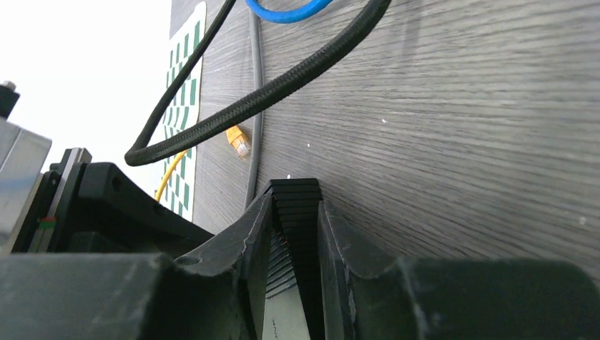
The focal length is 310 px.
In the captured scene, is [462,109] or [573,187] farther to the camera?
[462,109]

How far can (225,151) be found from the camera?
0.302 meters

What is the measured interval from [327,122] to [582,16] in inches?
3.88

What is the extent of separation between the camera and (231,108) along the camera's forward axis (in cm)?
10.7

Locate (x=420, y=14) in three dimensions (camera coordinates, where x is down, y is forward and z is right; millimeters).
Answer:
(-56, 111, 44)

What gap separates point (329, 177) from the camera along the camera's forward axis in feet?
0.481

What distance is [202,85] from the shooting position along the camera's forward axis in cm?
38.9

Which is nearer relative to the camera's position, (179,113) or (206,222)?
(206,222)

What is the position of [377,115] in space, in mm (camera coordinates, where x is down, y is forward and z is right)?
(-22, 123, 31)

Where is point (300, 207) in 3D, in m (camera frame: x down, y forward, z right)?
(0.017, 0.140, 0.000)

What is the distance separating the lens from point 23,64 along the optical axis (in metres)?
0.603

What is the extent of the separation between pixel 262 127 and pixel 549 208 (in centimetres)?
18.3

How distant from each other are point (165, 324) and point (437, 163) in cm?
8.6

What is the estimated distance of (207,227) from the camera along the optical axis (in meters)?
0.348

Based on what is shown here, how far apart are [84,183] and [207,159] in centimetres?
20.9

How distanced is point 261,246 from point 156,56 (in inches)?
29.53

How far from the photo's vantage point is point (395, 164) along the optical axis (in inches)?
4.36

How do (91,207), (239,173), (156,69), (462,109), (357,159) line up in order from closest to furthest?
(462,109) < (357,159) < (91,207) < (239,173) < (156,69)

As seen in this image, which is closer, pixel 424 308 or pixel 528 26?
pixel 424 308

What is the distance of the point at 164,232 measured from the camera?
7.16 inches

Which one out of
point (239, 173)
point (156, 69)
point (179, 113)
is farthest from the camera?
point (156, 69)

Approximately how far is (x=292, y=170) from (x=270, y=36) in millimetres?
103

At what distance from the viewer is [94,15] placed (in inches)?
25.31
